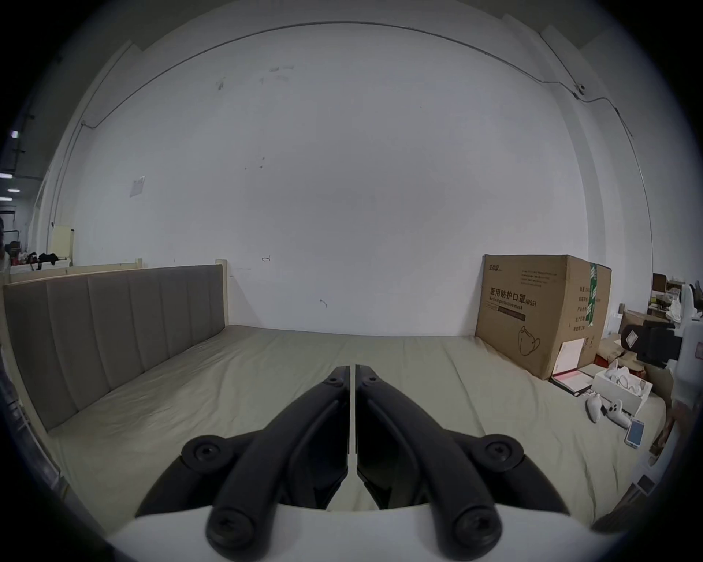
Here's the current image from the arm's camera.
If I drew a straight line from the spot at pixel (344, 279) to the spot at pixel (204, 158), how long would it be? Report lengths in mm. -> 1257 mm
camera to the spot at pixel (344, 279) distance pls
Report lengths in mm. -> 1092 mm
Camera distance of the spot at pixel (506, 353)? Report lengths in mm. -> 801 mm
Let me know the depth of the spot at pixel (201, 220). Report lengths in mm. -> 1047 mm
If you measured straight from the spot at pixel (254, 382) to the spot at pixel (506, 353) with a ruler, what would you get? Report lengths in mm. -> 1096 mm
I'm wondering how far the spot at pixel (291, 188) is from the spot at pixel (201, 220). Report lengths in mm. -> 624 mm
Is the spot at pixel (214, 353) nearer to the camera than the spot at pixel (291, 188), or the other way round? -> The spot at pixel (214, 353)
